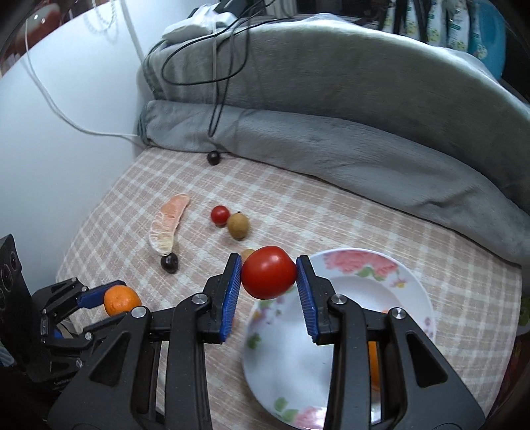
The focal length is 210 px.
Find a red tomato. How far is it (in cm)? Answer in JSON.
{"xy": [269, 271], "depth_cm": 11.0}
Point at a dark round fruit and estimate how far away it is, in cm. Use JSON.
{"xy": [170, 262], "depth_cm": 21.9}
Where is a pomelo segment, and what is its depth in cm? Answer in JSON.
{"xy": [164, 224], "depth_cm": 24.8}
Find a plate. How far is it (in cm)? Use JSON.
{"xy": [288, 372], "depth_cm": 13.7}
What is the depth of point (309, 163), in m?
0.263
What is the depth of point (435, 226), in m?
0.205
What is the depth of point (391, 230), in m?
0.216
